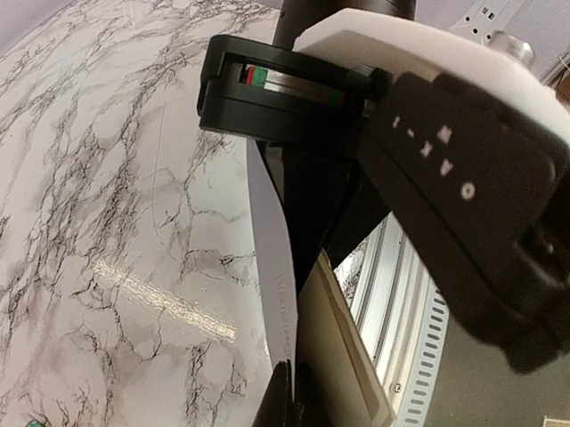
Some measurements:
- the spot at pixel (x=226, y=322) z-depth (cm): 25.5
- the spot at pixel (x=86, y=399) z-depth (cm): 19.4
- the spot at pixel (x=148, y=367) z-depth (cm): 22.2
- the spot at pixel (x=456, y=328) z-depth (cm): 30.4
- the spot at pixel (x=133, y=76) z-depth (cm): 34.8
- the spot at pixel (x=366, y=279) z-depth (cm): 30.3
